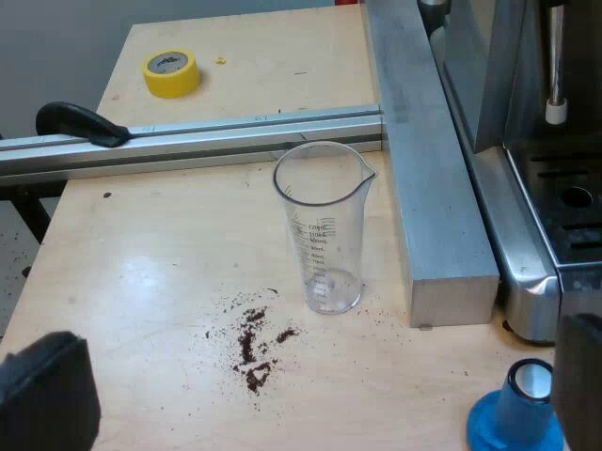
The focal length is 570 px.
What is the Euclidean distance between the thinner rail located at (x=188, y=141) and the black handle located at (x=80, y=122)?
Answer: Best guess: 97 mm.
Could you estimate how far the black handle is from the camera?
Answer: The black handle sits about 503 mm away.
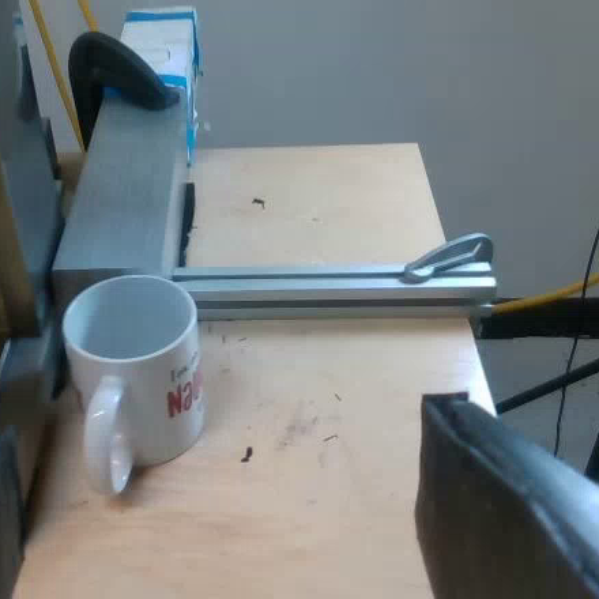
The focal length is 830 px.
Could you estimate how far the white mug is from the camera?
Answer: The white mug sits about 480 mm away.
